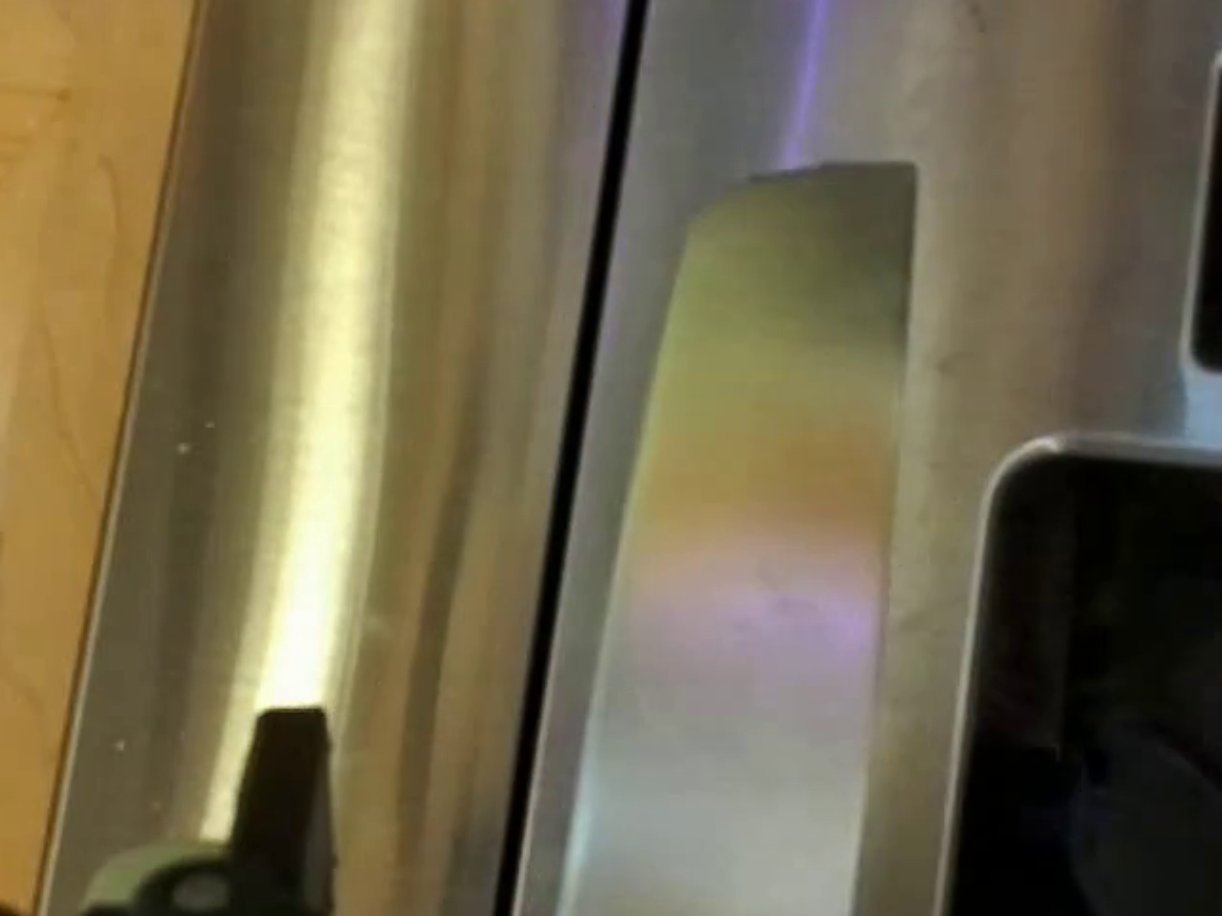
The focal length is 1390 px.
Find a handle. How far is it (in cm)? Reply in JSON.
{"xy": [747, 605], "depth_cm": 18.3}
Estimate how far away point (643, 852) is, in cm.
17.9
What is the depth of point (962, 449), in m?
0.20
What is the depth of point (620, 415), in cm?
21.2
